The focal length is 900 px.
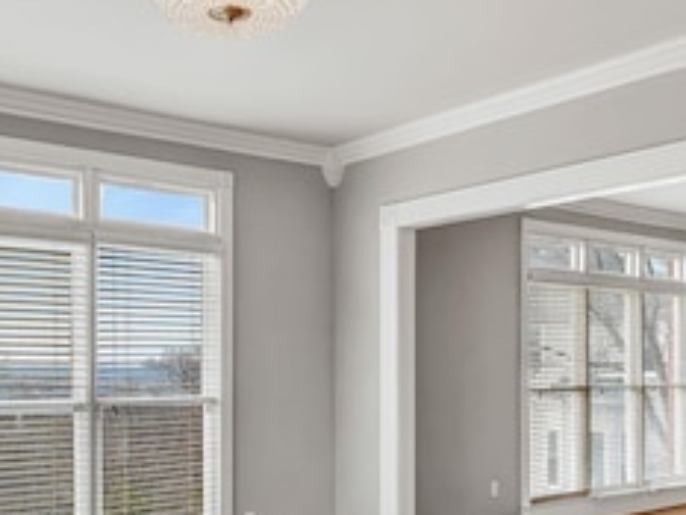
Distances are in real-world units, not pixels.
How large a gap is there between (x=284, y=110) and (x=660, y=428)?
17.8 feet

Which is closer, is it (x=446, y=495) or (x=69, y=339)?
(x=69, y=339)

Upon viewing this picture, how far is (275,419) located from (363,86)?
210 centimetres

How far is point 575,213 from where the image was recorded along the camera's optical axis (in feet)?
25.9

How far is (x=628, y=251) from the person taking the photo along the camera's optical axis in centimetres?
854

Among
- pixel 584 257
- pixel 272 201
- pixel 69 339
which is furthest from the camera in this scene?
pixel 584 257

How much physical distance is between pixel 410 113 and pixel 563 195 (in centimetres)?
103

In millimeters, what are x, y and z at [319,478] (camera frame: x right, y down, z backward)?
(-165, 1444, -5739)

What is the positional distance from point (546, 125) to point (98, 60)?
2213 millimetres

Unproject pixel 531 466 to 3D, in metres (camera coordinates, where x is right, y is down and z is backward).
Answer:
(1.49, 1.71, -7.35)

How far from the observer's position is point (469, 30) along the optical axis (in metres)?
4.01

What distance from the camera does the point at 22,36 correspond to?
384 cm

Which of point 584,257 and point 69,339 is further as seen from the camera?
point 584,257

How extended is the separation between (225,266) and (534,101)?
1930 mm

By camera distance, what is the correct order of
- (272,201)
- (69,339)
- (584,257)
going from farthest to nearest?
(584,257), (272,201), (69,339)

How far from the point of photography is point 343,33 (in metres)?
3.97

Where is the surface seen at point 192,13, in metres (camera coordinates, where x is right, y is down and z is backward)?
(-0.50, -0.78, -3.00)

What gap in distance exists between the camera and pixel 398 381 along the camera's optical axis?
5472 mm

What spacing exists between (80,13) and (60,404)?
2048 millimetres

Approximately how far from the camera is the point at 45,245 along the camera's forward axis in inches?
182

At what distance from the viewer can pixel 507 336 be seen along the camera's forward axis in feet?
23.8

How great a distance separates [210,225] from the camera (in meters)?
5.36
